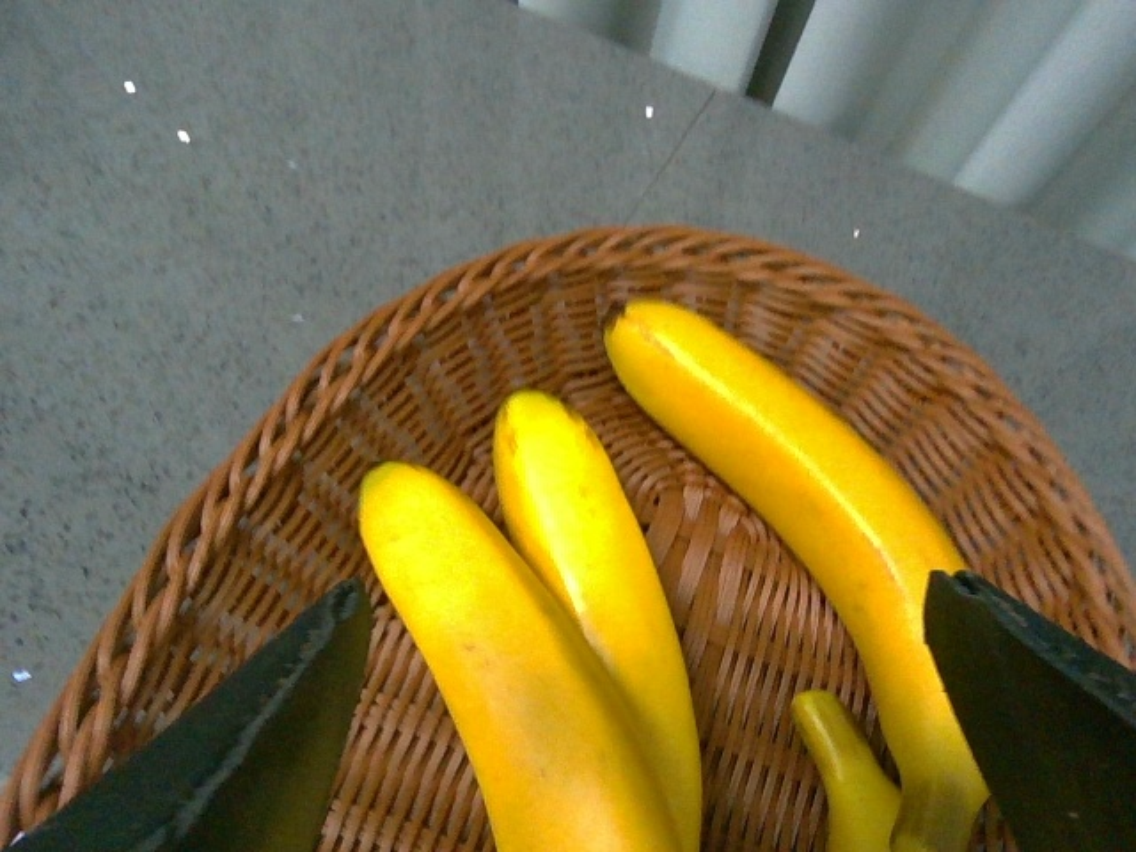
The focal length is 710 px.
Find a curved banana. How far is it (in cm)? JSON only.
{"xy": [565, 780], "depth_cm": 15.5}
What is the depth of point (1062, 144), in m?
0.385
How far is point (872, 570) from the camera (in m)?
0.214
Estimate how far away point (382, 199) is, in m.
0.329
